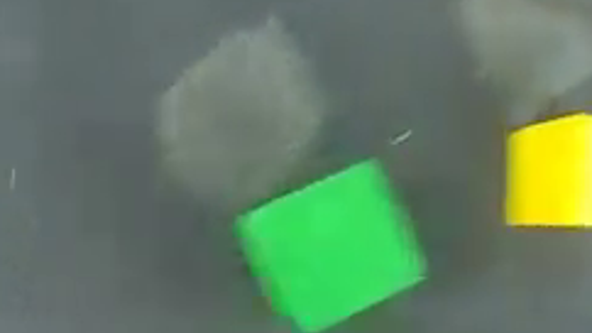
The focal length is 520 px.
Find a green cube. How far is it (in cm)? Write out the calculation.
Position in the image: (331, 248)
Edge pixels: (303, 190), (362, 308)
Apparent size = √((362 - 303)² + (308 - 190)²) = 132 px
Real size ≈ 3.0 cm
Distance = focal length · real size / apparent size = 520 · 3.0 / 132 = 11.8 cm
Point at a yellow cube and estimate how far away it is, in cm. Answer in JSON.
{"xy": [576, 165], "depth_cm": 13.0}
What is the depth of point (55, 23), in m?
0.13
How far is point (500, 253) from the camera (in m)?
0.16
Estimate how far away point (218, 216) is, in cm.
13.8
